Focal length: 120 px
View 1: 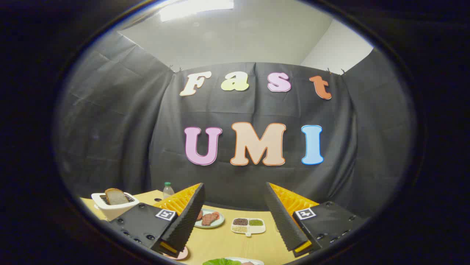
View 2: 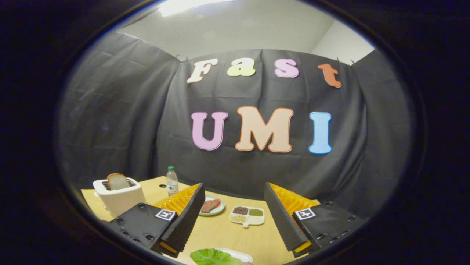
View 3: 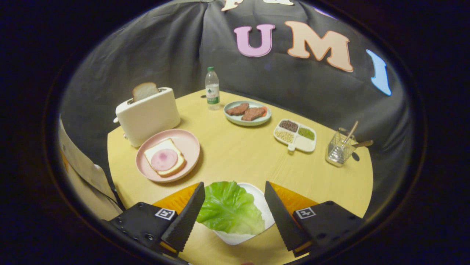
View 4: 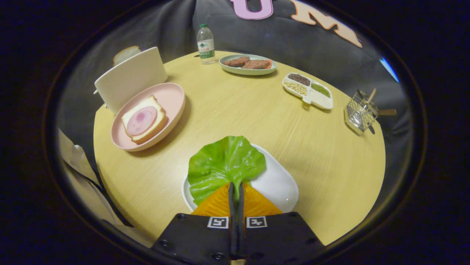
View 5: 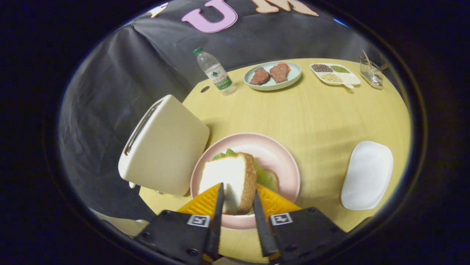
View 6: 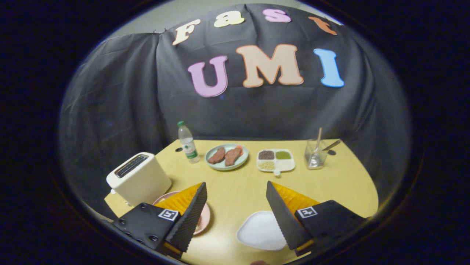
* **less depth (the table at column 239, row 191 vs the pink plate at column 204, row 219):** The pink plate
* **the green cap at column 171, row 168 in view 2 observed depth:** 50.2 cm
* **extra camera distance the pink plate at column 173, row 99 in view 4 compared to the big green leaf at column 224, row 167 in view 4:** 9.0 cm
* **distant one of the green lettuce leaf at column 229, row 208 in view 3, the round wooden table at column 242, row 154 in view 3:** The round wooden table
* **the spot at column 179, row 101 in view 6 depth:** 80.3 cm
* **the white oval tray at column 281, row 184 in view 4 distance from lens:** 14.8 cm
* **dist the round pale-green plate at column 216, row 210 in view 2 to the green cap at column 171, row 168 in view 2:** 32.3 cm
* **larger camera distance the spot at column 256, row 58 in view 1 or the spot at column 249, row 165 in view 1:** The spot at column 256, row 58 in view 1
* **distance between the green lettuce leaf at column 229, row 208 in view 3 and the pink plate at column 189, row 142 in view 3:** 25.2 cm
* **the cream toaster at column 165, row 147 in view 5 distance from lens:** 20.2 cm
